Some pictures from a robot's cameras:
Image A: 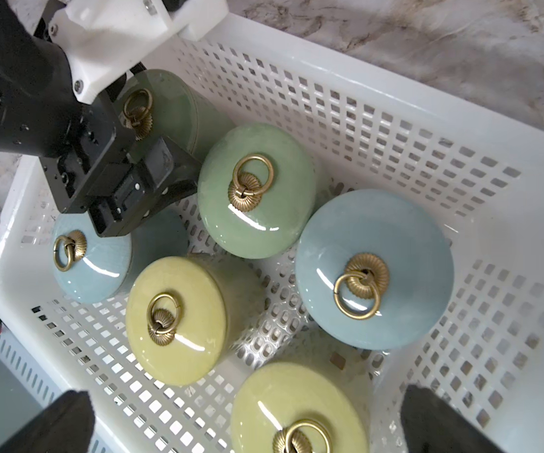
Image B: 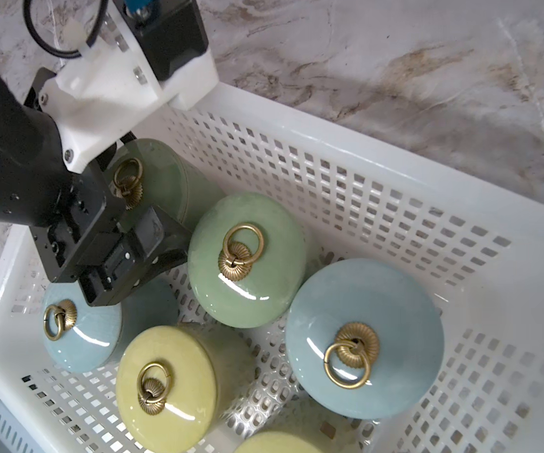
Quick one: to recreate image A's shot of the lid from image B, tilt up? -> no
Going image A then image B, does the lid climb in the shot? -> no
